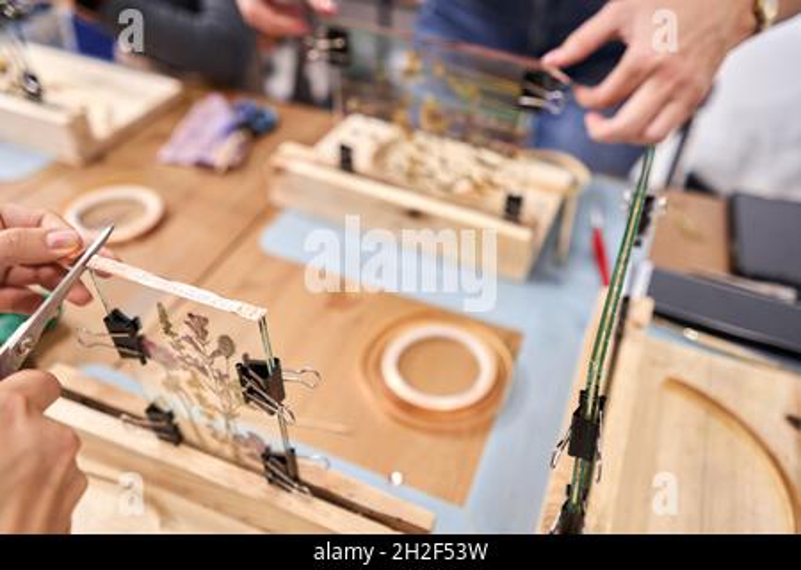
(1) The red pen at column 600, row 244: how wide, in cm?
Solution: roughly 1.2 centimeters
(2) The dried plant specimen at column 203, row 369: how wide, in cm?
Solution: roughly 5.0 centimeters
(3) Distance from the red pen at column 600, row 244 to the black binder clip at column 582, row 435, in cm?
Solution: roughly 39.0 centimeters
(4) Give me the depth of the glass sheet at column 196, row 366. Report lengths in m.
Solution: roughly 0.622 meters
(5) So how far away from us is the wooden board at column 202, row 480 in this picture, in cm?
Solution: roughly 66.6 centimeters
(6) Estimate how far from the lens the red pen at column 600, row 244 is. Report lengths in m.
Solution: roughly 0.909 meters
